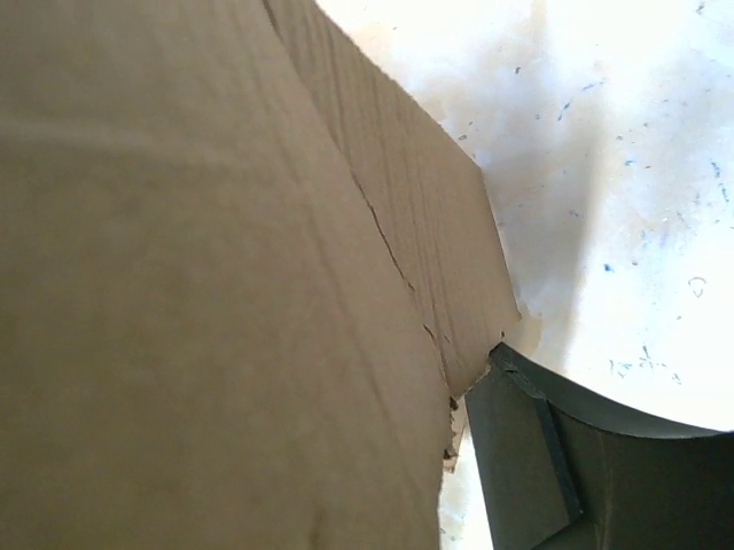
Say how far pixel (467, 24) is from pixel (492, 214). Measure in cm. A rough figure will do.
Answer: About 7 cm, straight-line.
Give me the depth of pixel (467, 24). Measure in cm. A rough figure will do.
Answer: Estimated at 16 cm.
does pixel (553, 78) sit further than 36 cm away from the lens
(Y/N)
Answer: N
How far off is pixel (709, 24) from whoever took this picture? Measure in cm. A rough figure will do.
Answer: That's 13 cm.
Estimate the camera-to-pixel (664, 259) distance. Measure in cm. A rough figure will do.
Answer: It's roughly 15 cm from the lens.
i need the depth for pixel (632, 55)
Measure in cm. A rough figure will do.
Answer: Approximately 14 cm.
